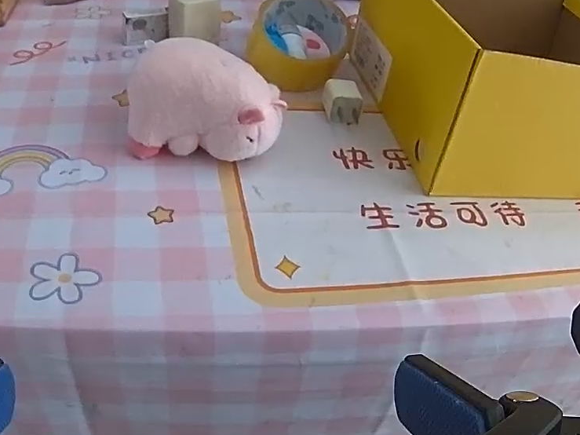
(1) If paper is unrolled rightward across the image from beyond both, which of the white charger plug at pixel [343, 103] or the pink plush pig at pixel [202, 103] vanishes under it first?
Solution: the pink plush pig
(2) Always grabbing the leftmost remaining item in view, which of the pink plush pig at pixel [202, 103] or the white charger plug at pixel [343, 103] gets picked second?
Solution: the white charger plug
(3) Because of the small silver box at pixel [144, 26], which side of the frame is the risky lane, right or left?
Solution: left
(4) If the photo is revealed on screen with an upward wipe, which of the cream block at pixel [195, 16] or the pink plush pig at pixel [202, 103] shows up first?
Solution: the pink plush pig
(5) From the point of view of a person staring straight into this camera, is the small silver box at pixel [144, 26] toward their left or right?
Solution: right
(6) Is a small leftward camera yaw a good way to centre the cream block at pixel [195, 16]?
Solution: yes
